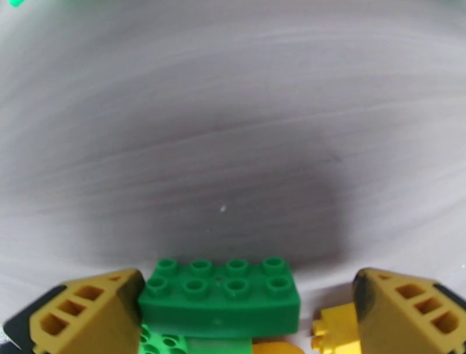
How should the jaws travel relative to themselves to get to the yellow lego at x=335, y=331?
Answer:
right: 0.043 m; down: 0.030 m; back: 0.013 m
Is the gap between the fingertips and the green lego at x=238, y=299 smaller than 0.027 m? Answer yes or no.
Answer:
yes
